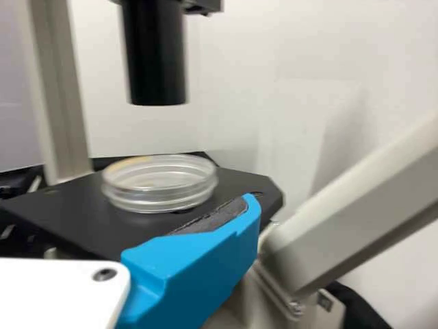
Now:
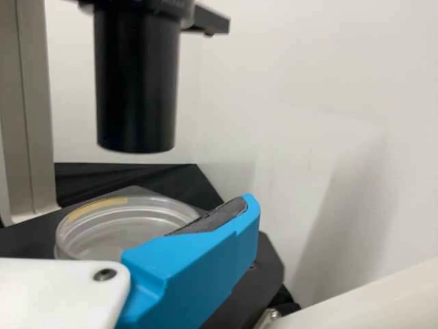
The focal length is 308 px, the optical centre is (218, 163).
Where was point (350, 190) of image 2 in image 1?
[340, 146]
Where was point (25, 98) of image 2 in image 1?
[63, 80]
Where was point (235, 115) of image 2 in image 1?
[237, 98]
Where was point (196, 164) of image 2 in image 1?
[203, 152]
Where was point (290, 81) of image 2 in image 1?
[284, 58]
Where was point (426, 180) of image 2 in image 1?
[398, 124]
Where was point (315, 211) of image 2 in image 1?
[313, 170]
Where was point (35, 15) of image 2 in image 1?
[67, 11]
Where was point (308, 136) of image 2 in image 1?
[302, 106]
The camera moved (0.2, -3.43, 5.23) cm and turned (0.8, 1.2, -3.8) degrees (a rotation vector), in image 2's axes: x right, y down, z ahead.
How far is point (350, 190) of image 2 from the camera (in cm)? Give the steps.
Same point in image 1: (340, 146)
Lens distortion: small
Without the rotation = (340, 146) rotated by (-0.8, -1.2, 3.8) degrees = (333, 158)
Shift in y = 158 - 190 = -32 px
Pixels from centre = 158 - 163 = -5 px
Depth = (focal length × move down - pixels from centre × move ahead) / shift = (308 × (-3.43) - (-5) × 5.23) / (-32) = (-1056.44 - (-26.15)) / (-32) = -1030.29 / (-32) = 32.2 cm
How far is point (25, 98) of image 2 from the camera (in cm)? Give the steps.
Same point in image 1: (63, 80)
Lens distortion: small
Without the rotation = (63, 80) rotated by (-0.8, -1.2, 3.8) degrees = (61, 73)
Shift in x = 61 - 25 = 36 px
Pixels from centre = 61 - 218 = -157 px
Depth = (focal length × move right - pixels from centre × move ahead) / shift = (308 × 0.2 - (-157) × 5.23) / 36 = (61.6 - (-821.11)) / 36 = 882.71 / 36 = 24.5 cm
